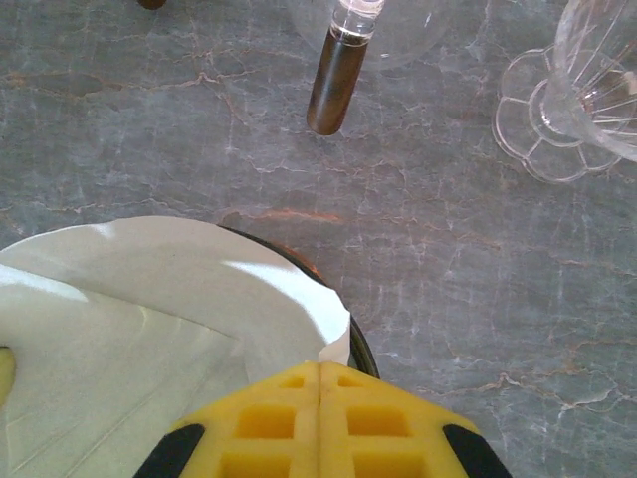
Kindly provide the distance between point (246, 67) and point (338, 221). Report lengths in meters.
roughly 0.123 meters

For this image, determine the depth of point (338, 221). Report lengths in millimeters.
roughly 263 millimeters

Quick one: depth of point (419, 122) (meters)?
roughly 0.267 meters

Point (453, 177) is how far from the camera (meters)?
roughly 0.266 meters

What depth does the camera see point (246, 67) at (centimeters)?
roughly 26.4 centimeters

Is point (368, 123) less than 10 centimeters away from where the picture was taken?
no

